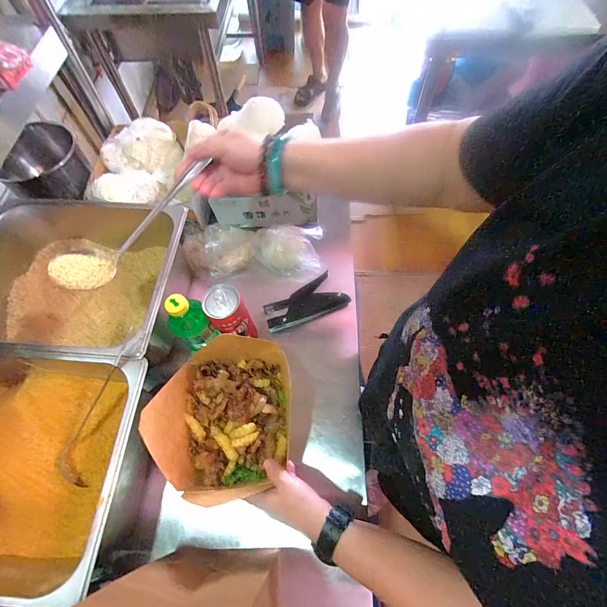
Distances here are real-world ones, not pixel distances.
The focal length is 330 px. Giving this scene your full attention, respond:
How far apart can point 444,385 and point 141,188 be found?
24.62 inches

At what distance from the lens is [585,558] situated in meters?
0.15

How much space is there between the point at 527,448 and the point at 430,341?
9.9 cm

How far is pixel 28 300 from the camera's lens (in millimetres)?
599

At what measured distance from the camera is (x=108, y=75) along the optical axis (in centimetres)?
142.7

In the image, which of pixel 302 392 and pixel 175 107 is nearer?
pixel 302 392

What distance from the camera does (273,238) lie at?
23.74 inches

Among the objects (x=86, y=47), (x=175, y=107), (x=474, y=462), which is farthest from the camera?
(x=175, y=107)

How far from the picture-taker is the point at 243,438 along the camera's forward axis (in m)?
0.46

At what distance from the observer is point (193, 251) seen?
63.5cm

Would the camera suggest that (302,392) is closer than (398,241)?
Yes

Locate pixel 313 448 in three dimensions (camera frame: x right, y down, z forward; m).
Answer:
(0.021, 0.316, 0.722)

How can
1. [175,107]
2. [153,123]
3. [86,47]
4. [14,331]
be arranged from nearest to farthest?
[14,331]
[153,123]
[86,47]
[175,107]

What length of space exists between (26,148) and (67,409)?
568 mm

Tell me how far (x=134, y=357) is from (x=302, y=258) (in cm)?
33.0

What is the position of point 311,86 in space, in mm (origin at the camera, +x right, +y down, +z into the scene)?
(47, -1358, 2076)

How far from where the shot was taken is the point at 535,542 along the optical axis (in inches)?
6.82

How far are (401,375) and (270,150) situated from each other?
282 mm

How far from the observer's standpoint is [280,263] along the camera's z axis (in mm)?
640

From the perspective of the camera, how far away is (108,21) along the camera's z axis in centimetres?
145.1

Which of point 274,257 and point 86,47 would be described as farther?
point 86,47

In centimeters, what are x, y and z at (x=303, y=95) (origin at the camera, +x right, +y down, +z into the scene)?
(-0.2, -129.5, 206.6)

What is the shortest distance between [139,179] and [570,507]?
29.18 inches
